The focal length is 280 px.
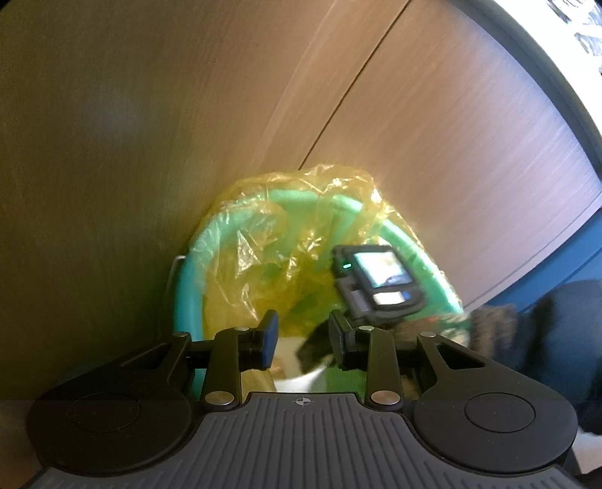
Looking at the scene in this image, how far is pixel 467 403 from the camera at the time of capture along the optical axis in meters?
0.05

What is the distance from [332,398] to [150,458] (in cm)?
4.4

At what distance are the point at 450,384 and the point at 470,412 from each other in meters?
0.01

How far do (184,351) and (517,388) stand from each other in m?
0.10

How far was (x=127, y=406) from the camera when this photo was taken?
0.05 m

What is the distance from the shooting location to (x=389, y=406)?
5.6 cm

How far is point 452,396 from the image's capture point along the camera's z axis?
52 mm

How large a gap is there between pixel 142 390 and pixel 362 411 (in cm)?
5.3

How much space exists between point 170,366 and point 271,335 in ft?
0.16

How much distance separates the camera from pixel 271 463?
0.04 m

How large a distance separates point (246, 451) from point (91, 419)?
3.8 centimetres

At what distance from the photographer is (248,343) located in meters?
0.10

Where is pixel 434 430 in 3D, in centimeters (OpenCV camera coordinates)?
(2.7, 3.7, 4.3)

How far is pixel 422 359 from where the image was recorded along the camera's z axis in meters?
0.08

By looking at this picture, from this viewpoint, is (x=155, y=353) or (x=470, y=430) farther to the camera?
(x=155, y=353)

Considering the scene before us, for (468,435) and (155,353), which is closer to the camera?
(468,435)

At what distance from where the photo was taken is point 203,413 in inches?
2.12

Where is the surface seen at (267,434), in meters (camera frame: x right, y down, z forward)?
(-0.007, 0.037, 0.047)

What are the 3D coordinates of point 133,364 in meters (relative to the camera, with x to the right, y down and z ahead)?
(-0.051, 0.035, 0.068)

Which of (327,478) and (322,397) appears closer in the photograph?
(327,478)

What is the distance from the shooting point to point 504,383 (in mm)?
51
